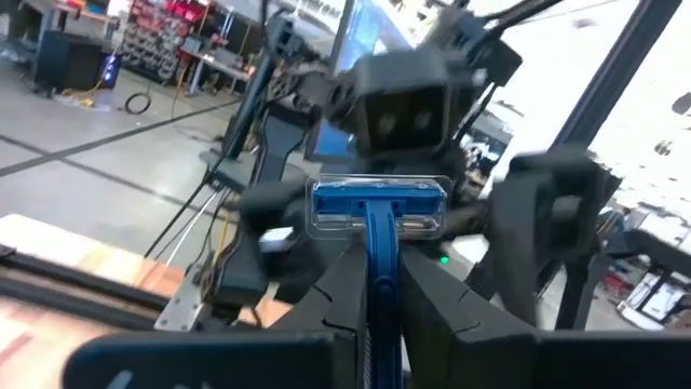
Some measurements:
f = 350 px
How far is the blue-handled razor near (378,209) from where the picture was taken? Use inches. 4.3 inches.
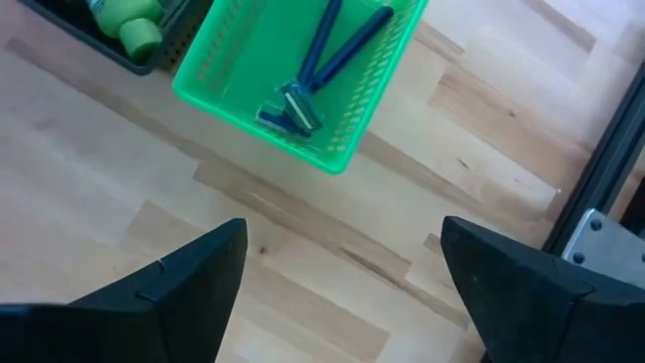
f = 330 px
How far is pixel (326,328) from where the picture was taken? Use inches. 10.1 inches.
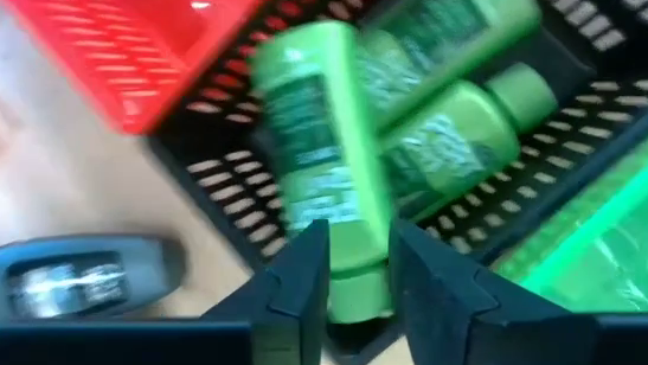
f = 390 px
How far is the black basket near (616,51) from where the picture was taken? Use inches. 5.3 inches.
